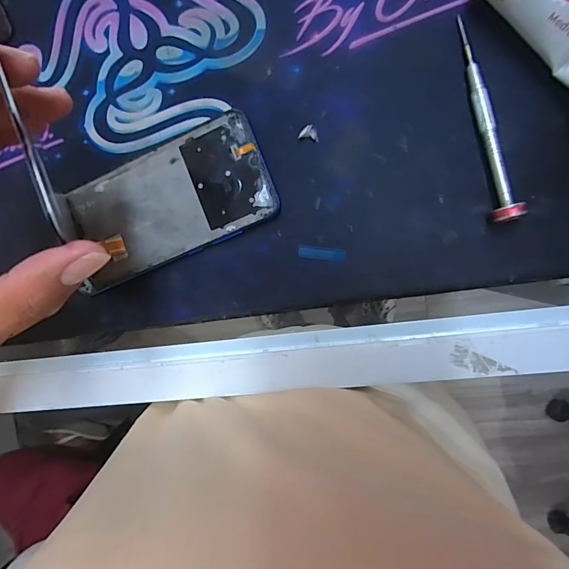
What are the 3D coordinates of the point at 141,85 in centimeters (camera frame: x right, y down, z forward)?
(-9.8, -13.6, 26.9)

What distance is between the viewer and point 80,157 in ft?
0.911

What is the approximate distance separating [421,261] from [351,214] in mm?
52

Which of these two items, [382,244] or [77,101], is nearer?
[382,244]

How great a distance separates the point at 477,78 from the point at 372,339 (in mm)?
167

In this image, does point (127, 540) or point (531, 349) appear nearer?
point (127, 540)

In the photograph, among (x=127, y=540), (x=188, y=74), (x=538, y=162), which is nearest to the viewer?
(x=127, y=540)

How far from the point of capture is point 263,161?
25.3 centimetres

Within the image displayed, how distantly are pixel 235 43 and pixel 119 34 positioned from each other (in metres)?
0.082

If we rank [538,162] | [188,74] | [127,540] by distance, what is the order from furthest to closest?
[188,74]
[538,162]
[127,540]

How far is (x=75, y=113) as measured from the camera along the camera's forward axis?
0.275 m

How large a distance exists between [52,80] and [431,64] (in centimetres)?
25.5

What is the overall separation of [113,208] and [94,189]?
0.064 ft

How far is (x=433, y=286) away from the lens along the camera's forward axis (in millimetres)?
247

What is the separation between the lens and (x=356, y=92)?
0.249 m

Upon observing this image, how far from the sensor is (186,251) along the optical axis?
264 millimetres

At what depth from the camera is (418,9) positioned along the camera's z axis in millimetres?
240

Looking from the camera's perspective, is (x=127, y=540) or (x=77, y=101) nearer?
(x=127, y=540)

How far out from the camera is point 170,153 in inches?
10.32

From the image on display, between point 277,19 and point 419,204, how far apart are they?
0.149m

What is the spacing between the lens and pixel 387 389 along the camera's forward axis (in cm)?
28.6

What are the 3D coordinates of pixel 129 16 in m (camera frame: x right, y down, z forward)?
(-0.105, -0.181, 0.267)

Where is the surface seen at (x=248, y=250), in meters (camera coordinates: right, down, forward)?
(-0.024, -0.023, 0.262)
